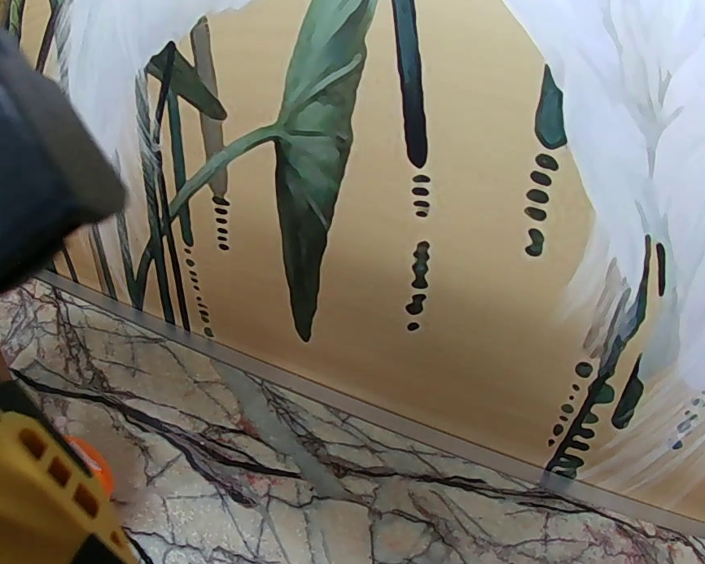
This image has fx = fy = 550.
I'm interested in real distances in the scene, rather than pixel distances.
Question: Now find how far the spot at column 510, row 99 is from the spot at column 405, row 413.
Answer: About 29.6 centimetres

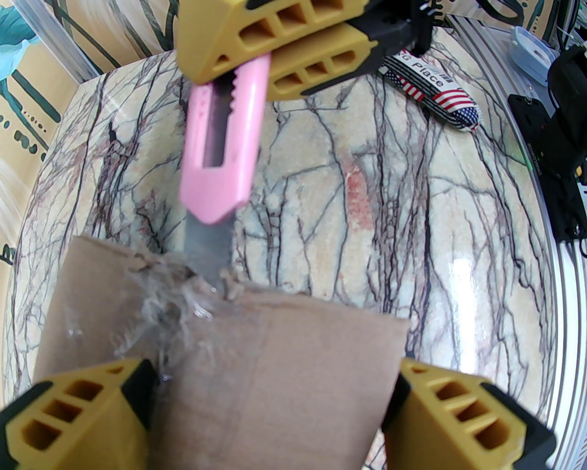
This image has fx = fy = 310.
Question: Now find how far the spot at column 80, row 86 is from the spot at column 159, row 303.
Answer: About 60.7 centimetres

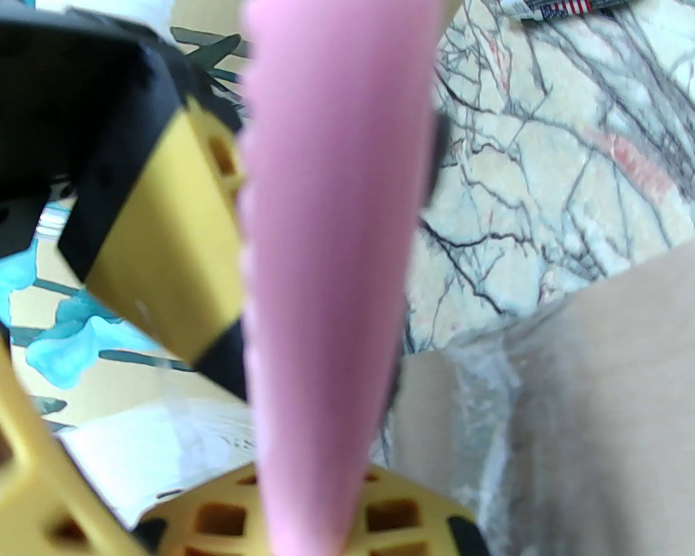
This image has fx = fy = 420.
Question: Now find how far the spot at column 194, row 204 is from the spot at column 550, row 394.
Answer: About 27.2 centimetres

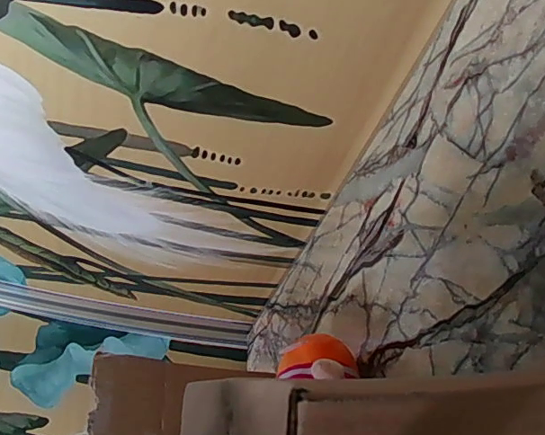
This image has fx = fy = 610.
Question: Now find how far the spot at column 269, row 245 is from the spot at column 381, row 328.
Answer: About 32.6 centimetres

